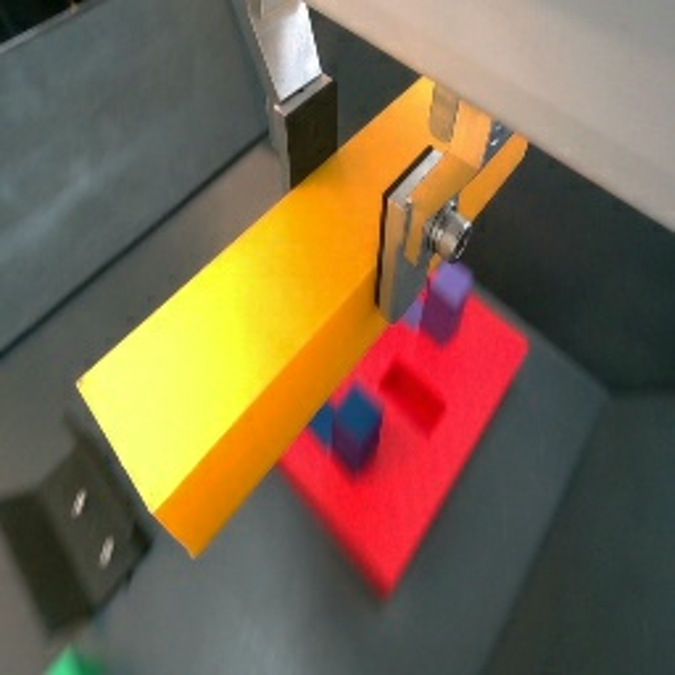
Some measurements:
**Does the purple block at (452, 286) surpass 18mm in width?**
Yes

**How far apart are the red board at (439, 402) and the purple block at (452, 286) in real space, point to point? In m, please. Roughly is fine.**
0.09m

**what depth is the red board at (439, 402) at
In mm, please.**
396mm

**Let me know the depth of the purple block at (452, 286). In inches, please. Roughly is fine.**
15in

